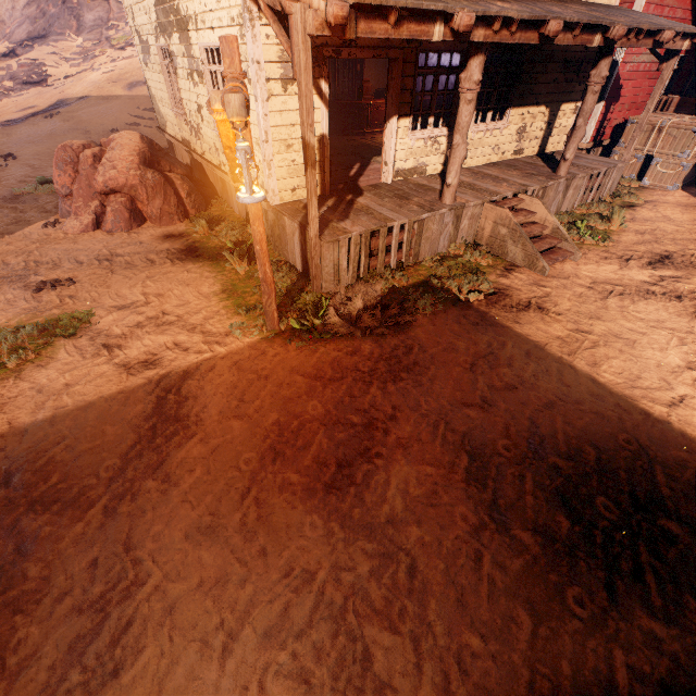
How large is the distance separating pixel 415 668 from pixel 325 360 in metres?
3.29

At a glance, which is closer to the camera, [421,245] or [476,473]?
[476,473]

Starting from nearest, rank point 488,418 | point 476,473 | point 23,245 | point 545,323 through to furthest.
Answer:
point 476,473
point 488,418
point 545,323
point 23,245

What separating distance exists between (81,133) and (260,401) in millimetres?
18312

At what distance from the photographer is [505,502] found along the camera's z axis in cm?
335

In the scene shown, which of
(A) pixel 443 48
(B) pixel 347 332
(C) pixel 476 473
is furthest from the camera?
(A) pixel 443 48

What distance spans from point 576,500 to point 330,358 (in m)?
3.21

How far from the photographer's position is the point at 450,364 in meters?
4.84

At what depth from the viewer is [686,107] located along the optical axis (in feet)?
40.0

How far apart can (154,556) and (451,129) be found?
951cm

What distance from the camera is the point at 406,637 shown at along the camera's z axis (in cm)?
258

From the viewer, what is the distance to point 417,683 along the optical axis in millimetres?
2395

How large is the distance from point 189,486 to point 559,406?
170 inches

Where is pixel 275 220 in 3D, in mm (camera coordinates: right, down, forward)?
(-1423, -2514, 6848)

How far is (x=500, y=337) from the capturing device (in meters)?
5.29

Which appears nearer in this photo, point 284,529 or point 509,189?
point 284,529

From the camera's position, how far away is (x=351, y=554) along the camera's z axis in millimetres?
3004

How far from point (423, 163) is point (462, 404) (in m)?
6.44

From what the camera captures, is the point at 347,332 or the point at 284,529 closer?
the point at 284,529

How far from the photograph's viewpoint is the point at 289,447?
3.80 meters

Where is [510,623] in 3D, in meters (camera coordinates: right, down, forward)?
(1.24, 2.10, 2.65)

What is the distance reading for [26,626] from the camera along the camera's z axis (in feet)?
8.50

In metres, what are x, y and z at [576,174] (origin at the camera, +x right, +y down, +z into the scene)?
(5.74, -4.35, 8.72)
